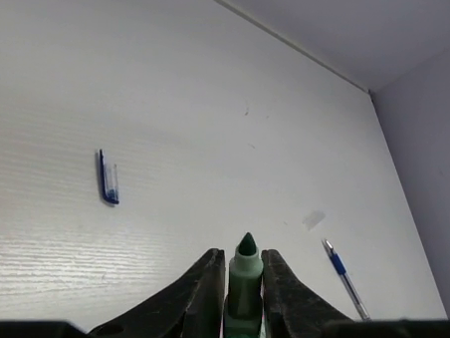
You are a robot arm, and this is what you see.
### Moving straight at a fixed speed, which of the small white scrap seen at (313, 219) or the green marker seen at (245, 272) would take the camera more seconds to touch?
the small white scrap

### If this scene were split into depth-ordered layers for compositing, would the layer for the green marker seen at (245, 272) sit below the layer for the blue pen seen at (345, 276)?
no

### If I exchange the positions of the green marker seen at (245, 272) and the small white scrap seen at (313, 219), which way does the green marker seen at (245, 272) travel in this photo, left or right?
right

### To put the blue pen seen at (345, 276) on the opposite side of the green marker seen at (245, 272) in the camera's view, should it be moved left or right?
left

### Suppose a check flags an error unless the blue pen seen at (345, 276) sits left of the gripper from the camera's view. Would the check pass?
no

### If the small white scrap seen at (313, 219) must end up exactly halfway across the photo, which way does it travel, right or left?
left

